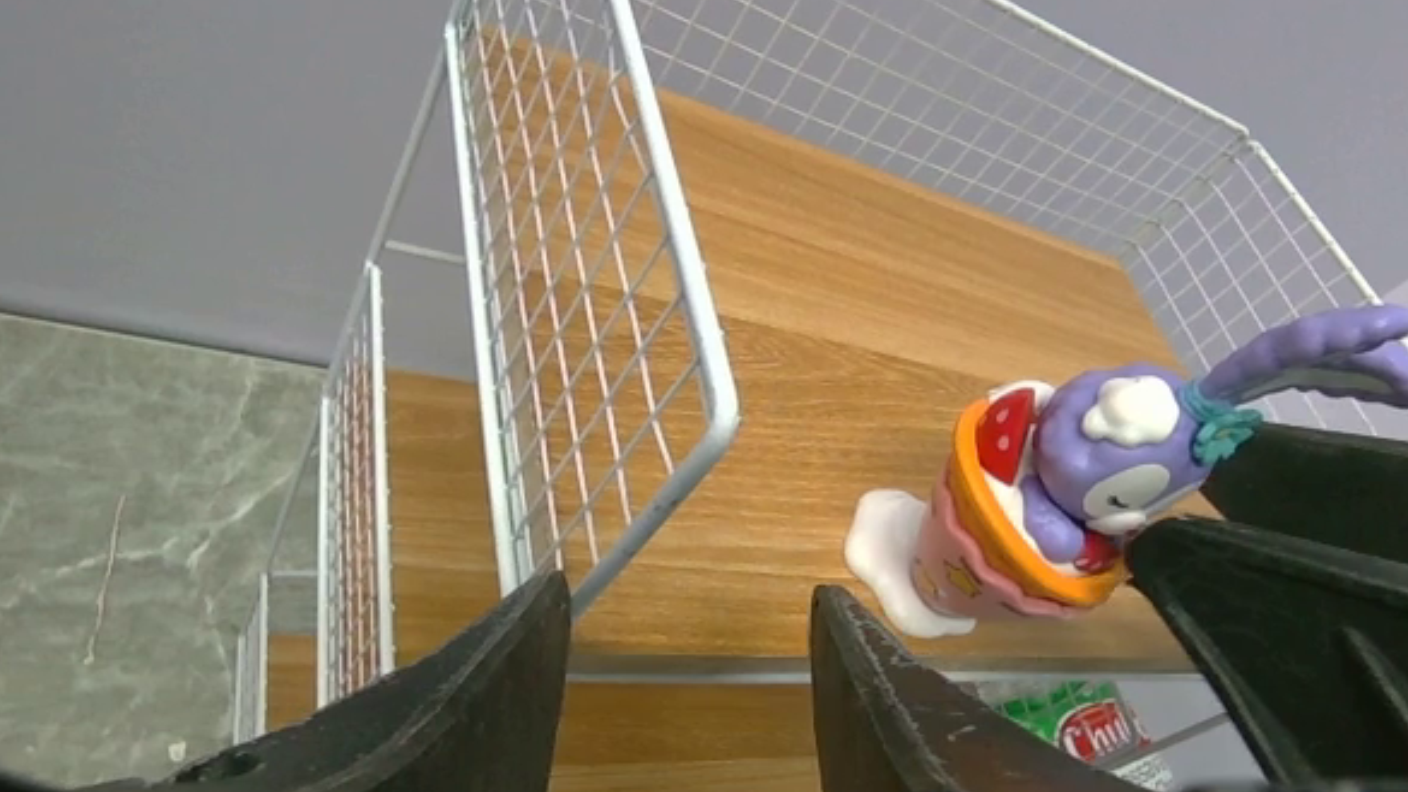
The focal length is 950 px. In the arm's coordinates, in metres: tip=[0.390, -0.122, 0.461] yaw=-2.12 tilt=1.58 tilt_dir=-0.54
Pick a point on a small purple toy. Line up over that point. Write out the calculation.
Small purple toy: pixel (1062, 470)
Going straight down, the gripper lands at: (611, 676)
Gap right in the picture ≈ 0.061 m
Gap up in the picture ≈ 0.033 m
Picture right, in the arm's axes = (cos(yaw), sin(yaw)) = (cos(-2.12), sin(-2.12)) = (-0.522, -0.853)
Picture up, in the arm's axes = (-sin(yaw), cos(yaw)) = (0.853, -0.522)
Move = gap right · picture right + gap up · picture up = 0.061 · (-0.522, -0.853) + 0.033 · (0.853, -0.522) = (-0.004, -0.069) m
Goal = tip + move = (0.390, -0.122) + (-0.004, -0.069) = (0.386, -0.191) m
Length of the move = √((-0.004)² + (-0.069)²) = 0.069 m
Already lined up (within 0.02 m)? 0.069 ≥ 0.02, so no
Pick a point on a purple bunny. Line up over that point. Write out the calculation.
Purple bunny: pixel (1132, 434)
Going straight down, the gripper lands at: (611, 676)
Gap right in the picture ≈ 0.065 m
Gap up in the picture ≈ 0.032 m
Picture right, in the arm's axes = (cos(yaw), sin(yaw)) = (cos(-2.12), sin(-2.12)) = (-0.522, -0.853)
Picture up, in the arm's axes = (-sin(yaw), cos(yaw)) = (0.853, -0.522)
Move = gap right · picture right + gap up · picture up = 0.065 · (-0.522, -0.853) + 0.032 · (0.853, -0.522) = (-0.007, -0.072) m
Goal = tip + move = (0.390, -0.122) + (-0.007, -0.072) = (0.383, -0.194) m
Length of the move = √((-0.007)² + (-0.072)²) = 0.072 m
Already lined up (within 0.02 m)? 0.072 ≥ 0.02, so no
